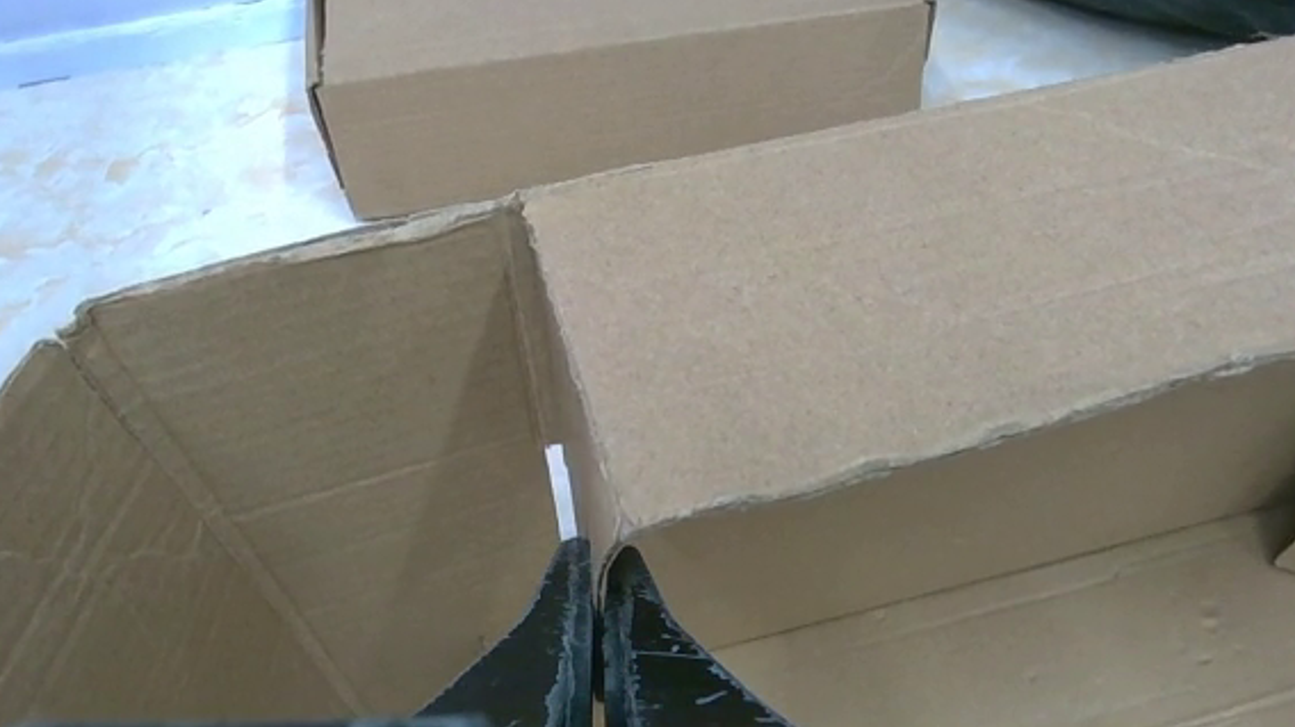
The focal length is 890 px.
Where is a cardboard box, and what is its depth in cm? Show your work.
Location: (500, 48)
Opposite edges: (308, 62), (922, 62)
Apparent size = 922 - 308 = 614 px
Actual size ≈ 25.9 cm
Depth = focal length * actual size / apparent size = 890 * 25.9 / 614 = 37.5 cm
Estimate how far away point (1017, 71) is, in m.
0.44
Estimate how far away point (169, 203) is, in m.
0.41
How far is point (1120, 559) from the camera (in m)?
0.29
